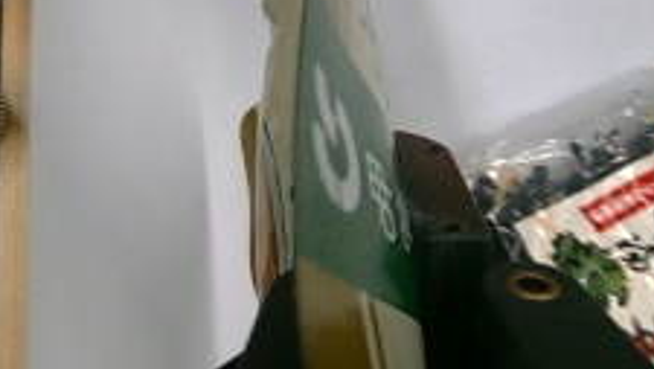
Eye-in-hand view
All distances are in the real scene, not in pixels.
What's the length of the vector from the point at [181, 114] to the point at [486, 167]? 134 mm.
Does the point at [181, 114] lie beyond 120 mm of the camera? Yes.
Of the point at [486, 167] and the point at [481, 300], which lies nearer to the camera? The point at [481, 300].
